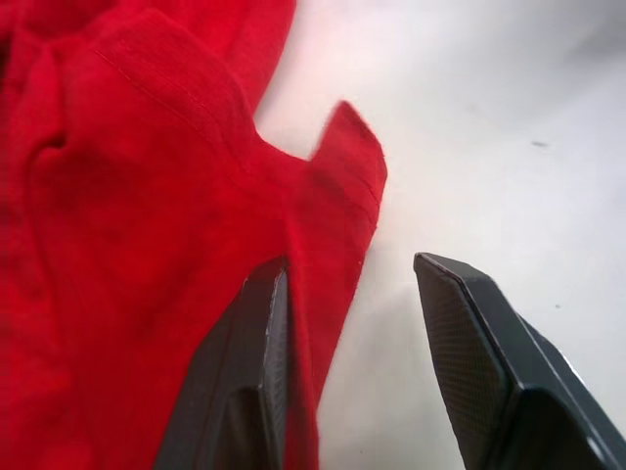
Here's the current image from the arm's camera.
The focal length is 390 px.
[request] Tell me: the point at (448,368) or the point at (127,83), which is nearer the camera?
[reply] The point at (448,368).
[request] What is the depth value of the point at (111,144)?
[reply] ~103 millimetres.
[request] What's the distance to the point at (59,303) from the camera position?
[reply] ~99 millimetres.
[request] camera to the point at (122,311) distance pls
[reply] ~97 millimetres.
